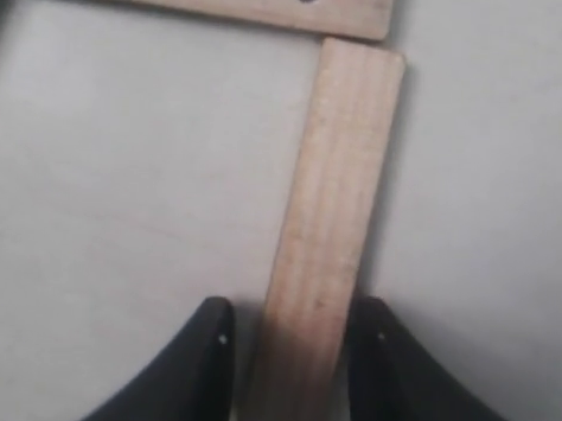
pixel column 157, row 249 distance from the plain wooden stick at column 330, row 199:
40 mm.
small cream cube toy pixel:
Not in the image.
